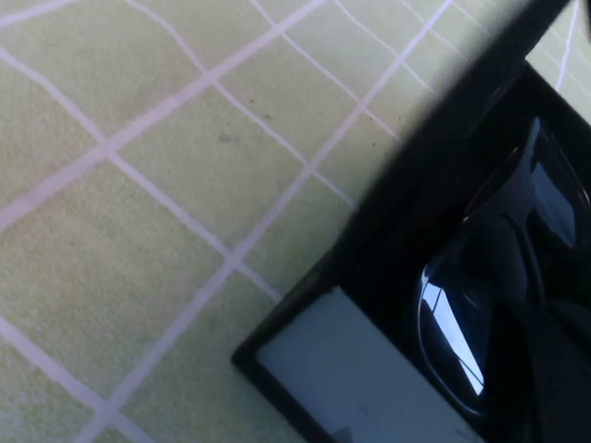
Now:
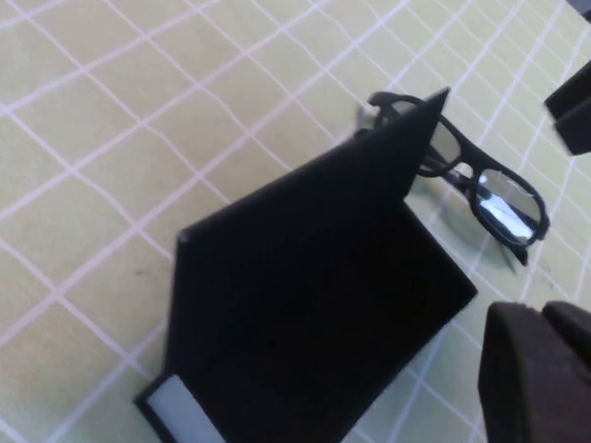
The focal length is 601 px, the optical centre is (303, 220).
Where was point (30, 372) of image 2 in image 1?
[78, 266]
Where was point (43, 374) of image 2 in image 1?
[101, 271]
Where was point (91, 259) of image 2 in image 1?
[153, 107]
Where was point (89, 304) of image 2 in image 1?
[160, 171]
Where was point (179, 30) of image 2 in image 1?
out of view
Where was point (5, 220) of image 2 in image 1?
[11, 25]
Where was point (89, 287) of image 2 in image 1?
[156, 147]
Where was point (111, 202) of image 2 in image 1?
[169, 36]
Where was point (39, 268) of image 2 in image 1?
[74, 105]
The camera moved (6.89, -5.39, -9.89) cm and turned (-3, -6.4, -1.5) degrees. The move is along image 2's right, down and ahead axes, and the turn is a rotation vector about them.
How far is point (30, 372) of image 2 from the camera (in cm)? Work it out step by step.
Same point in image 1: (78, 266)
Lens distortion: small
Without the rotation = (78, 266) rotated by (3, 6.4, 1.5) degrees = (152, 229)
Disparity in y = 229 - 372 = -143 px
Pixels from centre = 229 - 220 = 9 px
Depth = (focal length * move down - pixels from centre * move ahead) / disparity = (601 * (-5.39) - 9 * (-9.89)) / (-143) = (-3239.39 - (-89.01)) / (-143) = -3150.38 / (-143) = 22.0 cm
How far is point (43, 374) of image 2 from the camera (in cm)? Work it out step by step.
Same point in image 1: (101, 271)
Lens distortion: small
Without the rotation = (101, 271) rotated by (3, 6.4, 1.5) degrees = (173, 234)
Disparity in y = 234 - 374 = -140 px
Pixels from centre = 234 - 220 = 14 px
Depth = (focal length * move down - pixels from centre * move ahead) / disparity = (601 * (-5.39) - 14 * (-9.89)) / (-140) = (-3239.39 - (-138.46)) / (-140) = -3100.93 / (-140) = 22.1 cm
